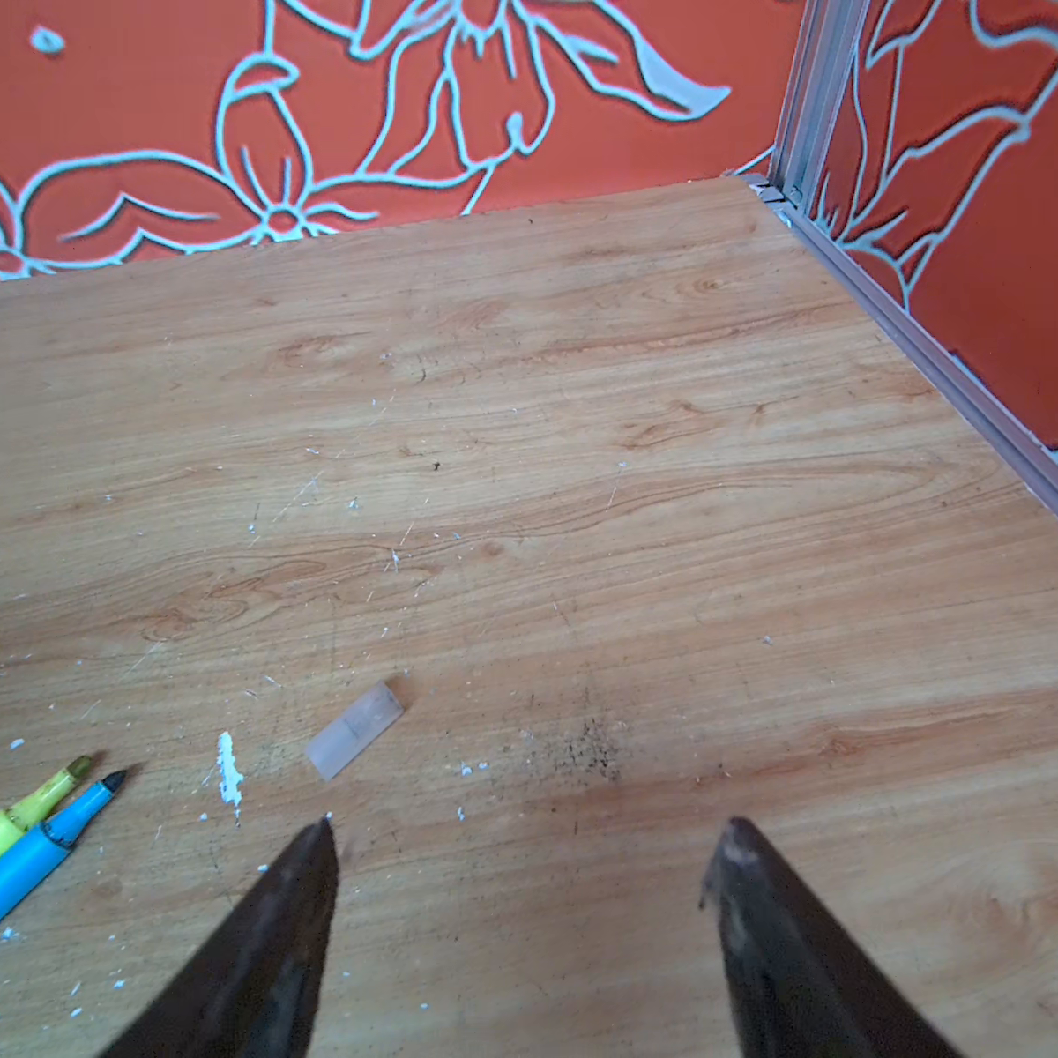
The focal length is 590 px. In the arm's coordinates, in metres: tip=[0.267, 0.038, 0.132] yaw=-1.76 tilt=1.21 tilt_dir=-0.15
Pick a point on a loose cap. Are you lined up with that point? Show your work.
Loose cap: at (354, 730)
Going straight down, the gripper lands at: (558, 964)
Error right in the image ≈ -0.074 m
Error up in the image ≈ 0.068 m
Image right, in the arm's axes = (cos(yaw), sin(yaw)) = (cos(-1.76), sin(-1.76)) = (-0.188, -0.982)
Image up, in the arm's axes = (-sin(yaw), cos(yaw)) = (0.982, -0.188)
Move = error right * image right + error up * image up = -0.074 * (-0.188, -0.982) + 0.068 * (0.982, -0.188) = (0.081, 0.060) m
Goal = tip + move = (0.267, 0.038) + (0.081, 0.060) = (0.348, 0.098) m
Length of the move = sqrt(0.081^2 + 0.060^2) = 0.101 m
Lined up (within 0.02 m)? 0.101 >= 0.02, so no
